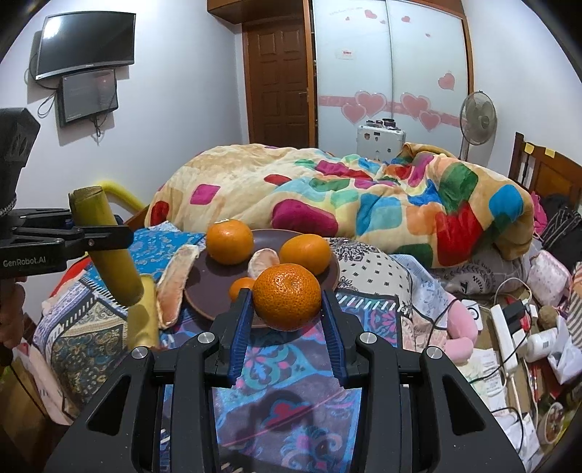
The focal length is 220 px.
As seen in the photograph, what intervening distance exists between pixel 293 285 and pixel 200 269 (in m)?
0.219

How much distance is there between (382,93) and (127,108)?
6.563ft

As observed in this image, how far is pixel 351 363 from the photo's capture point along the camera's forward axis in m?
0.066

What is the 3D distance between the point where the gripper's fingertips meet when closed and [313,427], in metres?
0.112

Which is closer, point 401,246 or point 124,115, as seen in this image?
point 401,246

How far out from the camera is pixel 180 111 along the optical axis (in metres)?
1.535

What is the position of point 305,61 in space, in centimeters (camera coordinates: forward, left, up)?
(195.3, -23.9, 204.3)

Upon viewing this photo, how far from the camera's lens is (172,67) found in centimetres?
126.6

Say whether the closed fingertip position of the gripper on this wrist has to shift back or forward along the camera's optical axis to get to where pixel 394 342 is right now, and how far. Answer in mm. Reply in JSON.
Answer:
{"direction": "forward", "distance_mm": 60}

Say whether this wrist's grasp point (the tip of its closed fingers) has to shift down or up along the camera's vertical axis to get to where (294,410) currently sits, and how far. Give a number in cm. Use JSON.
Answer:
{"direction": "down", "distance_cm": 10.2}

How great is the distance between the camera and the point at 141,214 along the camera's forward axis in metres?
0.738

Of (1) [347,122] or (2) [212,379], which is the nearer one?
(2) [212,379]

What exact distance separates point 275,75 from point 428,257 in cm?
265.8

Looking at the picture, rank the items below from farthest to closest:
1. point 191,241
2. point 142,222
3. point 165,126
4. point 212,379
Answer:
point 165,126 → point 142,222 → point 191,241 → point 212,379

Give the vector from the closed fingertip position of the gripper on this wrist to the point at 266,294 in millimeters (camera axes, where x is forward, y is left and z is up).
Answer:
(-21, 10, 10)

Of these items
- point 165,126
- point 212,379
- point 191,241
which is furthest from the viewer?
point 165,126

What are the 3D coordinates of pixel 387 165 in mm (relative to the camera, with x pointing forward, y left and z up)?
(969, -504, 371)

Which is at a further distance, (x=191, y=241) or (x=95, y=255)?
(x=191, y=241)

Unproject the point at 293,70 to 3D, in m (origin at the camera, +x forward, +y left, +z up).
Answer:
(2.051, -0.109, 1.973)

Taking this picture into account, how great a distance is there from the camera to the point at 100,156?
0.939 meters

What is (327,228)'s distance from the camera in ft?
1.609

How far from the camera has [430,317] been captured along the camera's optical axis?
34.8cm

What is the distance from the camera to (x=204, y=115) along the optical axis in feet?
6.139

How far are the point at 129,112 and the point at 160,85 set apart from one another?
384mm

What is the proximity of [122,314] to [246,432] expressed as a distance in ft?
0.724

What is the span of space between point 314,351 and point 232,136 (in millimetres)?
2742

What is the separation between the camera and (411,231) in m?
0.466
